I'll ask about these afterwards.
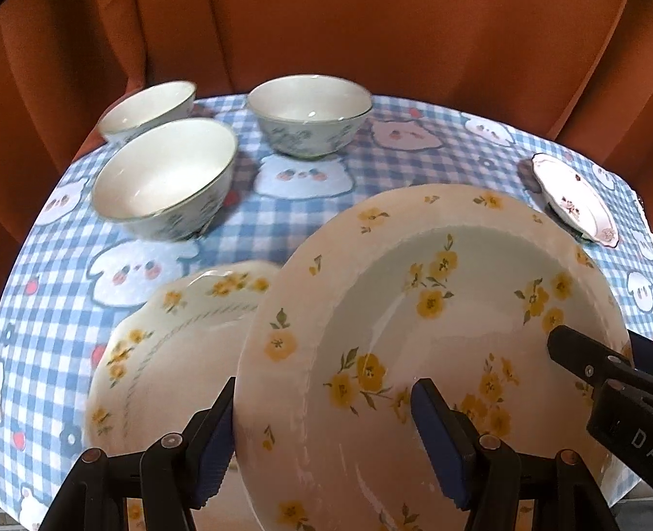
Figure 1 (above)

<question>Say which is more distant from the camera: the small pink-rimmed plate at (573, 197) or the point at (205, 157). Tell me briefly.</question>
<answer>Looks like the small pink-rimmed plate at (573, 197).</answer>
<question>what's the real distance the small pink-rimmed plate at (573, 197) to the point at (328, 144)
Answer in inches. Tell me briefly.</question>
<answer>Estimated: 15.3 inches.</answer>
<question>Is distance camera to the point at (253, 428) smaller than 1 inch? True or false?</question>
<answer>False.</answer>
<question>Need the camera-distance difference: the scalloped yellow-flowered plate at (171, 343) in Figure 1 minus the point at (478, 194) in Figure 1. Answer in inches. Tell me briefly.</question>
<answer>Around 1.6 inches, I think.</answer>
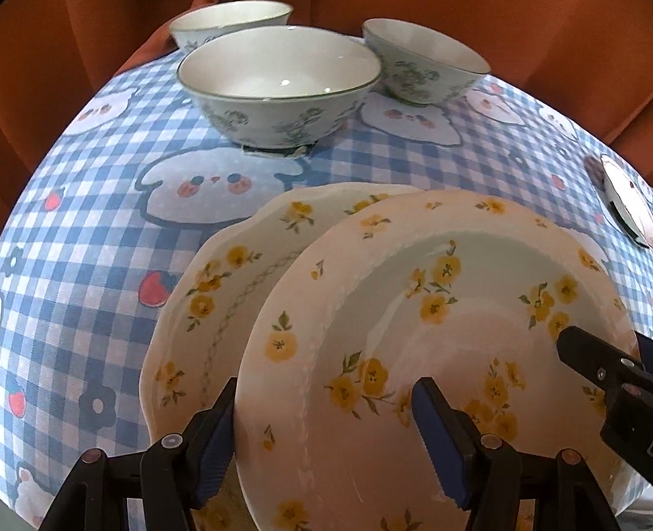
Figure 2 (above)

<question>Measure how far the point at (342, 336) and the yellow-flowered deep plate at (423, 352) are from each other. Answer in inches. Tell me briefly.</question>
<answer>1.6 inches</answer>
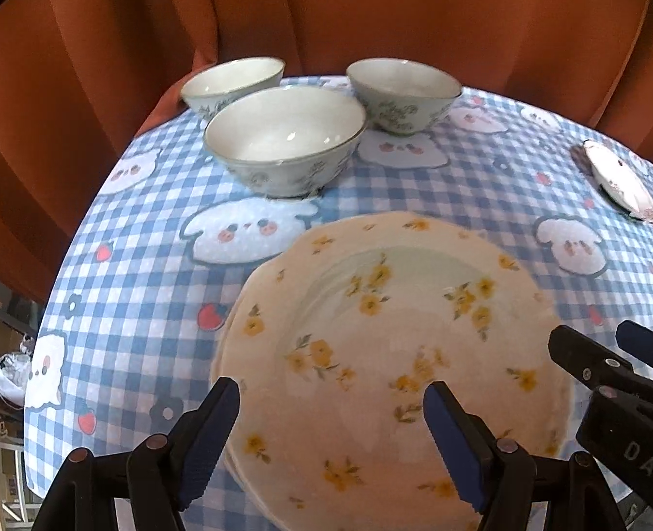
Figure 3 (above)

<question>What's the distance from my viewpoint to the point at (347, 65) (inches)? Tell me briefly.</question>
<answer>Depth: 15.8 inches.</answer>
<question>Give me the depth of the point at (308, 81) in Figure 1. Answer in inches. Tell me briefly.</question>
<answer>Roughly 11.8 inches from the viewpoint.</answer>
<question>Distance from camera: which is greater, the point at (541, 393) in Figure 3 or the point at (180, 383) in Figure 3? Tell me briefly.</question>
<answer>Probably the point at (180, 383) in Figure 3.</answer>
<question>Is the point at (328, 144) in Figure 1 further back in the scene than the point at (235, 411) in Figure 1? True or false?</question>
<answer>True.</answer>
